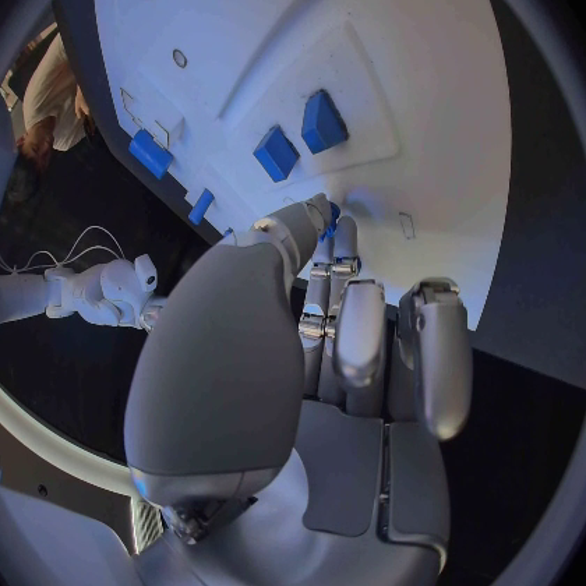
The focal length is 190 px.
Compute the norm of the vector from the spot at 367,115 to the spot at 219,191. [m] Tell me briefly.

About 0.18 meters, straight-line.

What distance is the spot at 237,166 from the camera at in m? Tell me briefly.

It's about 0.16 meters away.

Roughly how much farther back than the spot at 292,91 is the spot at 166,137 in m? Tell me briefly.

It's 0.06 meters deeper.

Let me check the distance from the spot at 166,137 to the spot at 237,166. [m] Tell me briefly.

I get 0.08 meters.

